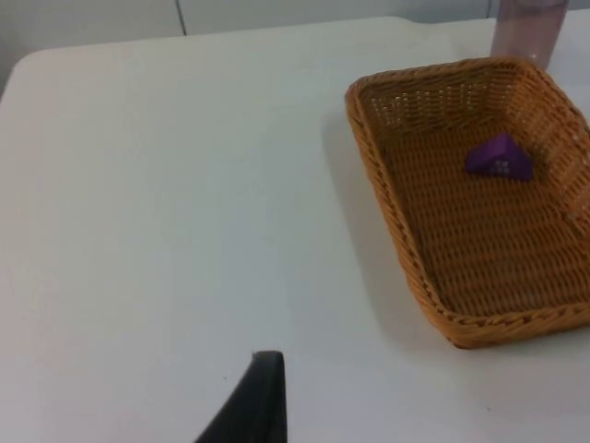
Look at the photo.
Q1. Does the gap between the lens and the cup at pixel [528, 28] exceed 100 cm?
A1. No

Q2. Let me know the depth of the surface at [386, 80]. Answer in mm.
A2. From where the picture was taken, the surface at [386, 80] is about 568 mm away.

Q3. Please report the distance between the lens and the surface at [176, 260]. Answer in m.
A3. Relative to the camera, the surface at [176, 260] sits at a depth of 0.512 m.

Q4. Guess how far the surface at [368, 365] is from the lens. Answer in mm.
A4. The z-distance from the camera to the surface at [368, 365] is 436 mm.

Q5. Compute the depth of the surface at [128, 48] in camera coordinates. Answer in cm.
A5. Measured from the camera, the surface at [128, 48] is 75.5 cm away.

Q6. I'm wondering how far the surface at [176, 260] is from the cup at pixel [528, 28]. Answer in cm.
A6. Between the cup at pixel [528, 28] and the surface at [176, 260], the distance is 43.5 cm.

